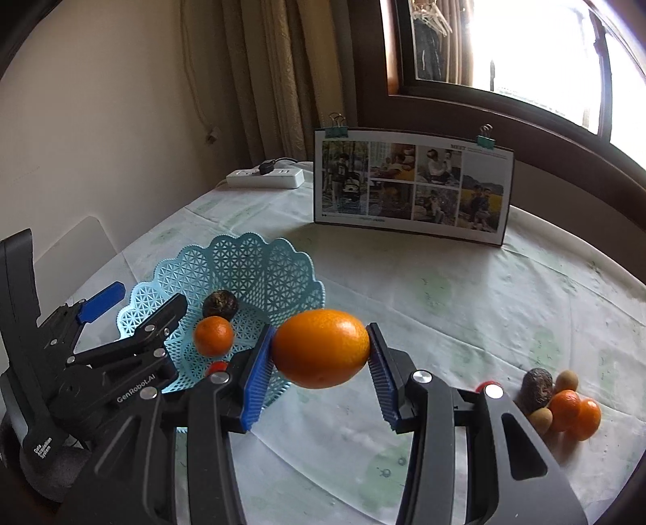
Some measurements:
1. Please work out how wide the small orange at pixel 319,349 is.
0.043 m
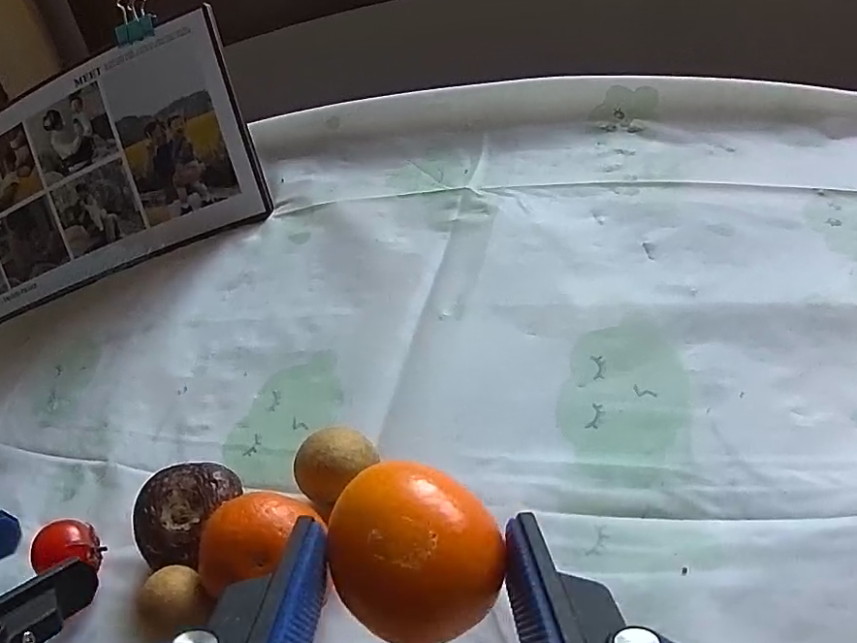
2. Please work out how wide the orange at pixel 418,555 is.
0.039 m
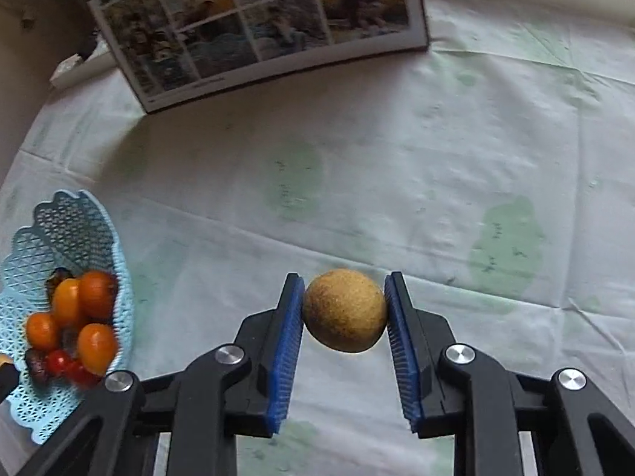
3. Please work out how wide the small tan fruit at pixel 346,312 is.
0.027 m
